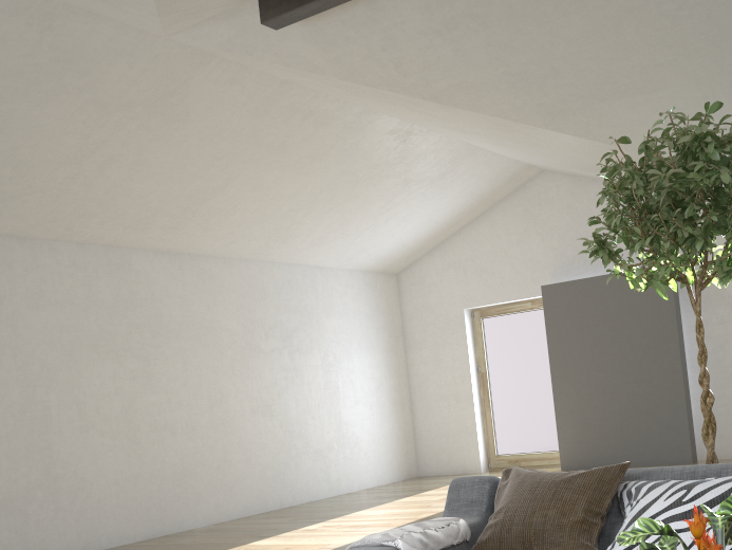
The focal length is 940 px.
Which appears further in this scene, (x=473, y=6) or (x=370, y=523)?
(x=370, y=523)

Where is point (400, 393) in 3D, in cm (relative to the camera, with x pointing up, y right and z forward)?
(-159, 47, 1248)

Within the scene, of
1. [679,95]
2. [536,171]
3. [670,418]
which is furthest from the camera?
[536,171]

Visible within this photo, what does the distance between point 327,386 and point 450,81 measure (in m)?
5.33

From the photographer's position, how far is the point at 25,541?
307 inches

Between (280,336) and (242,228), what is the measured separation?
150 cm

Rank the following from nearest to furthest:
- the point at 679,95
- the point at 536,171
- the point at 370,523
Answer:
the point at 679,95 → the point at 370,523 → the point at 536,171

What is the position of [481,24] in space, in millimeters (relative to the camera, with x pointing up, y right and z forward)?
(1598, 750, 6228)

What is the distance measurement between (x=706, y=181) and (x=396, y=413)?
9362 mm

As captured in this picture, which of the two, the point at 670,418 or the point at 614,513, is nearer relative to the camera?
the point at 614,513

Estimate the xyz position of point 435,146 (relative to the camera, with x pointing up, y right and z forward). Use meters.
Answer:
(1.32, 0.73, 9.92)

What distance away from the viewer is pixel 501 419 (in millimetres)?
12040

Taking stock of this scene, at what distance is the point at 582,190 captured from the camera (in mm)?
11338

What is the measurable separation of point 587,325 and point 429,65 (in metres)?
5.12

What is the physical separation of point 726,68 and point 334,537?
14.8ft

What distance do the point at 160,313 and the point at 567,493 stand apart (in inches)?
269

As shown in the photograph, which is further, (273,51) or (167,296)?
(167,296)

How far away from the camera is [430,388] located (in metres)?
12.5

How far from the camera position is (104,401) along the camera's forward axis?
28.5 ft

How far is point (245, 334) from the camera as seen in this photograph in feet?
33.8

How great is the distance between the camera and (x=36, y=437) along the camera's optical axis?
26.5 feet

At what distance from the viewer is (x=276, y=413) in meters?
10.5

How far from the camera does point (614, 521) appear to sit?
10.4ft
